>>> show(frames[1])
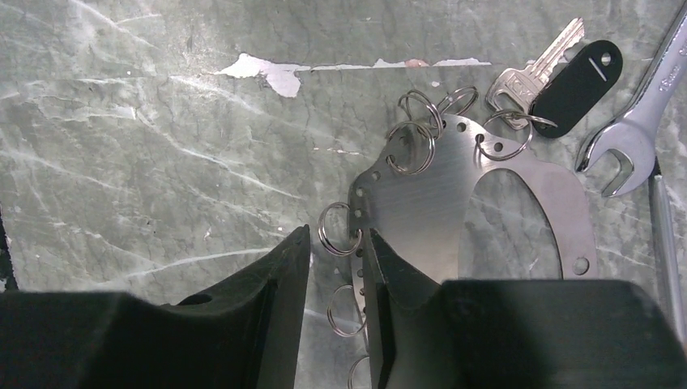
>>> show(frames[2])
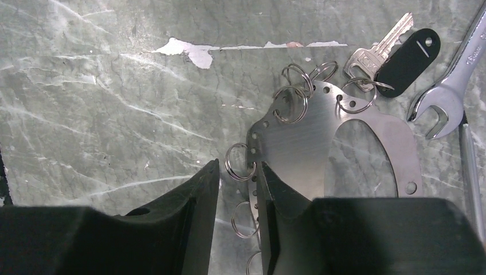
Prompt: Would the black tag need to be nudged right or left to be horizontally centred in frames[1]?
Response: left

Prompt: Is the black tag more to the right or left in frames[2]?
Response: right

